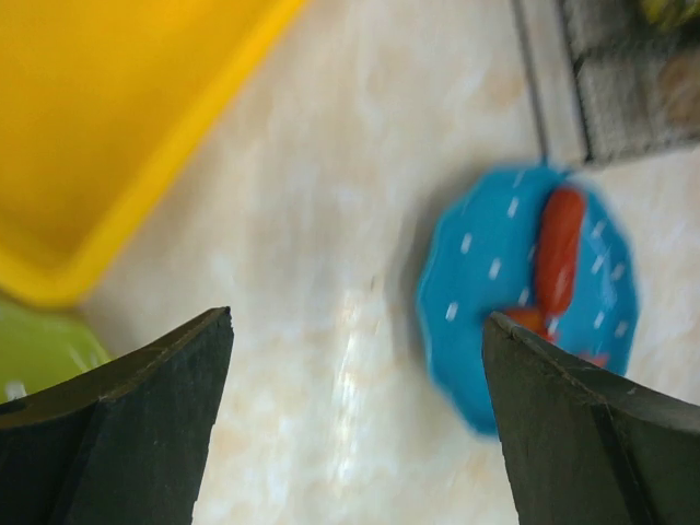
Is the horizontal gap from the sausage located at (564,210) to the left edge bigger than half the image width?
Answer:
Yes.
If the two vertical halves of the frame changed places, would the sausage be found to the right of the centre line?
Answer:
No.
